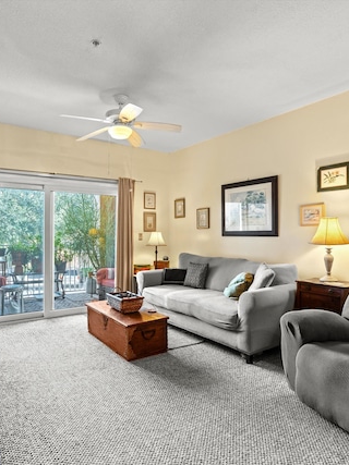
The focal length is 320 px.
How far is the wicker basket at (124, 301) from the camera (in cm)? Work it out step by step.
Edges: (107, 302), (143, 300)
True size ≈ 38.1 cm
Size in the image = √((143 − 107)² + (302 − 300)²) = 36 px
Depth = focal length × true size / size in the image = 320 × 38.1 / 36 = 338.7 cm
